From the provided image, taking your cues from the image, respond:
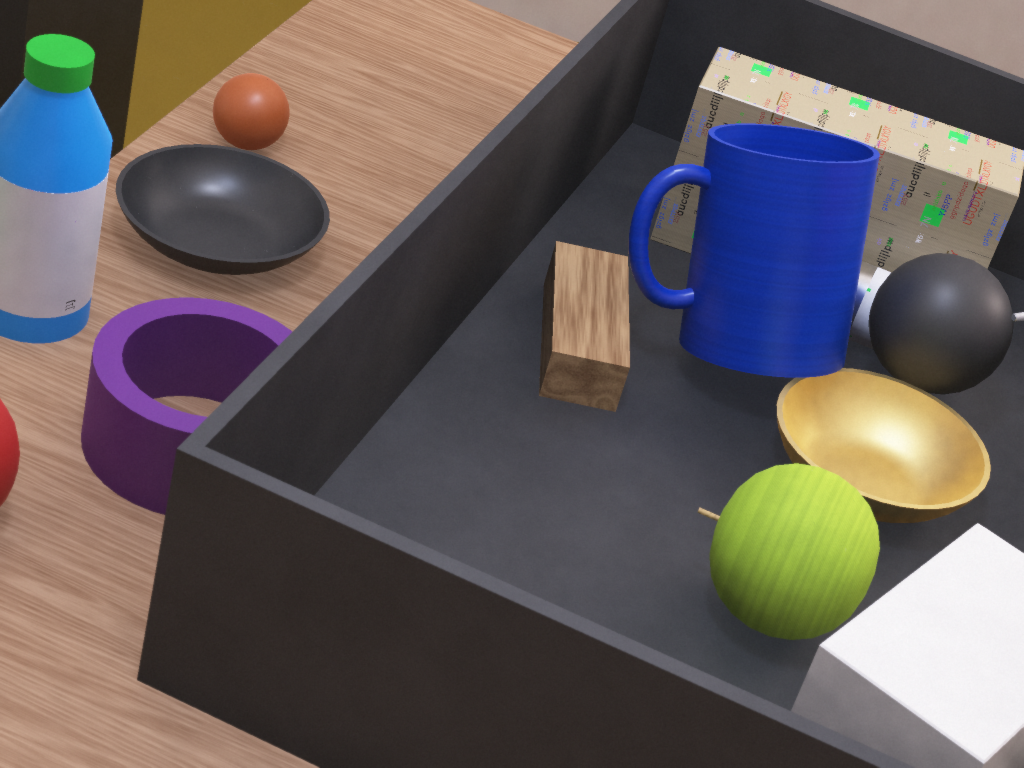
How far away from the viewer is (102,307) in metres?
1.02

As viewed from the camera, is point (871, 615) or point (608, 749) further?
point (871, 615)

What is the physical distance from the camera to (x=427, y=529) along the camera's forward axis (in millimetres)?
937

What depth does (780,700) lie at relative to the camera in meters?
0.90

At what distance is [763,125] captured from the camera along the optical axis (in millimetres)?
1081

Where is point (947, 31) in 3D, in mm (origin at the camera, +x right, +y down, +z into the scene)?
(709, -574, 3374)

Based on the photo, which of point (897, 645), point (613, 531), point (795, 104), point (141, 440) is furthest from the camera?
point (795, 104)

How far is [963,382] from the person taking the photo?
1.06 m

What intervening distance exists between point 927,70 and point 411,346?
0.40m

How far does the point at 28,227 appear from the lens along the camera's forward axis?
37.25 inches

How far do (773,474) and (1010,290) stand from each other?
0.39m

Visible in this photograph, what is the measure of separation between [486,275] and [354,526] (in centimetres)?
35.9

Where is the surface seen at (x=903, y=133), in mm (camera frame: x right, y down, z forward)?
(215, -138, 1138)

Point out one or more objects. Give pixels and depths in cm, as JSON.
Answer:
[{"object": "mug", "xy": [767, 248], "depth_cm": 101.9}, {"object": "ball", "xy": [251, 111], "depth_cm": 114.2}]

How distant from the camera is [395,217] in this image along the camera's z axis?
1.15m

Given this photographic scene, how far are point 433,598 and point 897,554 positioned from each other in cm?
33.4

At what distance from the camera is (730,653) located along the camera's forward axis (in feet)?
3.01
